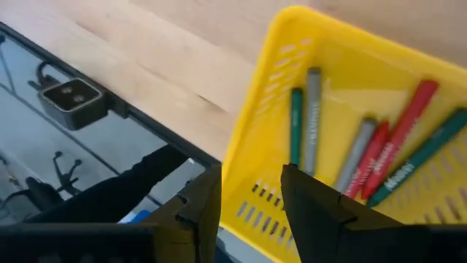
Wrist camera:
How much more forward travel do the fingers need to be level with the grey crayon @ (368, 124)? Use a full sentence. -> The along-axis distance from the fingertips to the grey crayon @ (368, 124) works out to 3.7 cm.
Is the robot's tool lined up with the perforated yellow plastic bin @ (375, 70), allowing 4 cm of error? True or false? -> False
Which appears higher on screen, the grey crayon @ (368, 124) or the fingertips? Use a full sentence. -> The grey crayon @ (368, 124) is higher in the photo.
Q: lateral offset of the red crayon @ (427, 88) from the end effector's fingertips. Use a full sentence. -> The left-right offset of the red crayon @ (427, 88) with respect to the end effector is 8.9 cm to the right.
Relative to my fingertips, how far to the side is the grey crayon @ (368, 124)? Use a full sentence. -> The left/right displacement of the grey crayon @ (368, 124) relative to the tool tip is 7.1 cm to the right.
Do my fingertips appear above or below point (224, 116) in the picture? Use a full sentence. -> In the picture, the fingertips are below point (224, 116).
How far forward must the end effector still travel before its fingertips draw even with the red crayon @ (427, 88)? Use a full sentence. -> The fingertips would draw even with the red crayon @ (427, 88) after a forward move of 2.4 cm.
